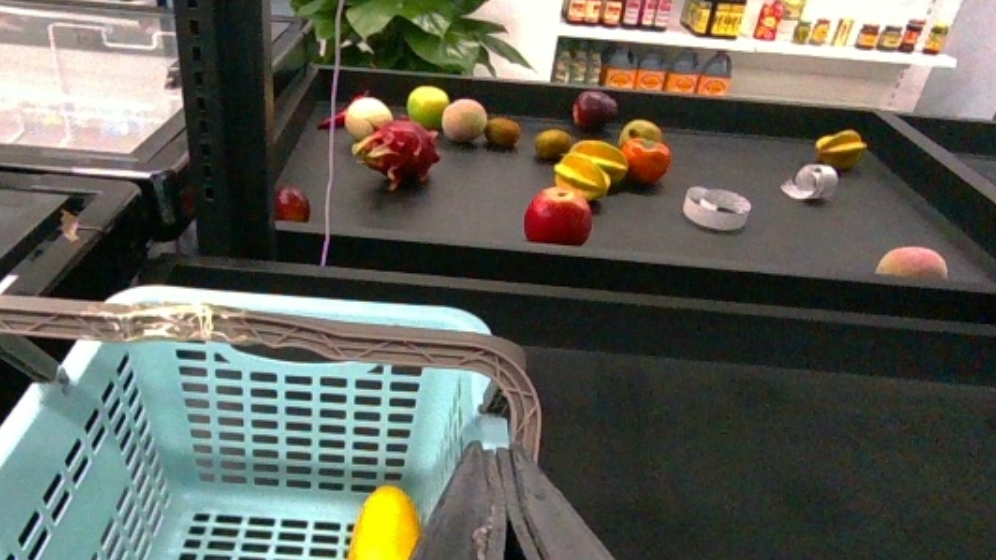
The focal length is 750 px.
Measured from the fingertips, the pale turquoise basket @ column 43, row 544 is 41.4 cm away.
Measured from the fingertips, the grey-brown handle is 24.8 cm away.
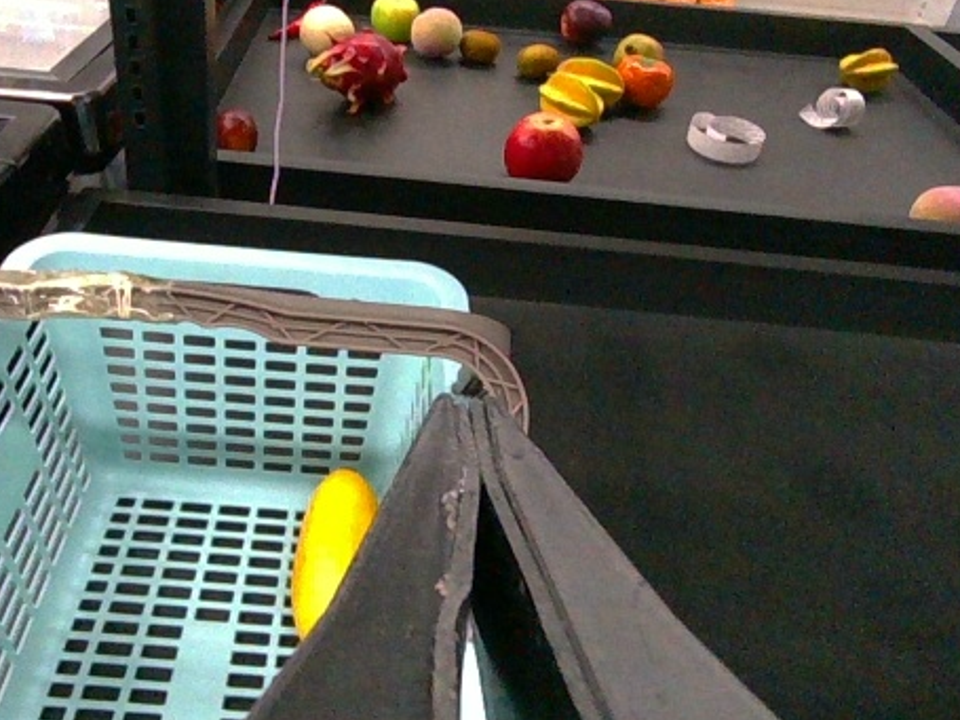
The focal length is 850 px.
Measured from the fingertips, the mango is 44.8 cm away.
